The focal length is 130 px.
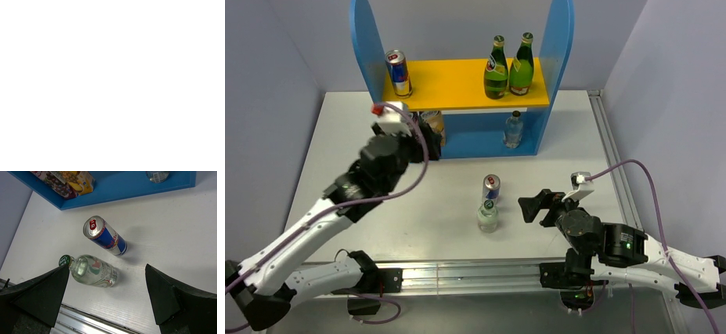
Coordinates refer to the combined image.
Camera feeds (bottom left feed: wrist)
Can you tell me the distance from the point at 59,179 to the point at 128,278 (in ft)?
1.377

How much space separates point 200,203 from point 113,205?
0.250m

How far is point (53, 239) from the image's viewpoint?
55.2 centimetres

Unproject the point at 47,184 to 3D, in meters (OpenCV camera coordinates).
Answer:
(-0.231, -0.246, 0.480)

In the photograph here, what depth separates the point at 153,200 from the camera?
38.3 centimetres

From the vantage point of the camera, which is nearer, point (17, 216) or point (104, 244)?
point (104, 244)

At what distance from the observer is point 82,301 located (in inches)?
15.41

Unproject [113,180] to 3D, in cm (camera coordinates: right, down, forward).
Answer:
(0.7, -25.5, 47.4)

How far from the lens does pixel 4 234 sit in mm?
704

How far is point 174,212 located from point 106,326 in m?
0.342

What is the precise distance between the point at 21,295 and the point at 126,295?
29.1 centimetres

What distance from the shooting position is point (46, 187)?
0.512 metres

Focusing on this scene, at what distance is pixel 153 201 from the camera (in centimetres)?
38.4

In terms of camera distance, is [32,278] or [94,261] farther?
[32,278]

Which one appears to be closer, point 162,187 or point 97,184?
point 162,187

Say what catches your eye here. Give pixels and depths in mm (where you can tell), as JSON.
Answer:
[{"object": "clear glass bottle", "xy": [92, 270]}, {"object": "energy-drink can", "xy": [105, 236], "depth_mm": 283}]

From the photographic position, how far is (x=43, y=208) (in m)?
0.674

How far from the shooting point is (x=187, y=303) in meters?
0.065
